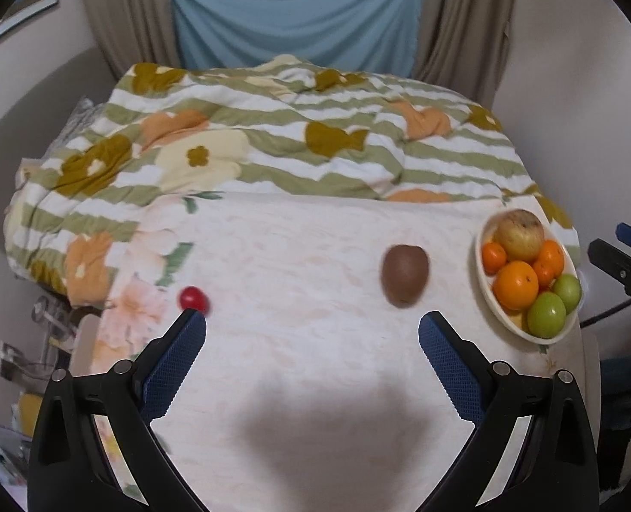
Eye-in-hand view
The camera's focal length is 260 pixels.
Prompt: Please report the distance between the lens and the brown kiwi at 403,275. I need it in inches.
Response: 9.8 inches.

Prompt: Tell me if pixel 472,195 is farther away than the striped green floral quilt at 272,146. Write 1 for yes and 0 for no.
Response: 0

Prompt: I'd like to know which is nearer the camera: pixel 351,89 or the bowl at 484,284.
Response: The bowl at 484,284.

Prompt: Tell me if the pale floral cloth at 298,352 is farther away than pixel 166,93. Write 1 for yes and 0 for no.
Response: 0

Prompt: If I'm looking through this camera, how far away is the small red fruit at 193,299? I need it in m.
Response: 0.247 meters.

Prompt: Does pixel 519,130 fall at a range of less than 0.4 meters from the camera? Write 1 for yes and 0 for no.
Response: 0

